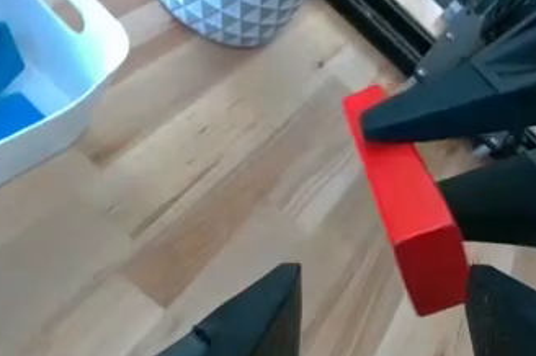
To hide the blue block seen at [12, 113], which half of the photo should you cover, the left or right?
left
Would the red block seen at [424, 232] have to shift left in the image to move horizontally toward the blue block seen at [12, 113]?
yes
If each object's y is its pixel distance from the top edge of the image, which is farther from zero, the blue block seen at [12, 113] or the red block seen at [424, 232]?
the red block
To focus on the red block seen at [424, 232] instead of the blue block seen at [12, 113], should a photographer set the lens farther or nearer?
nearer
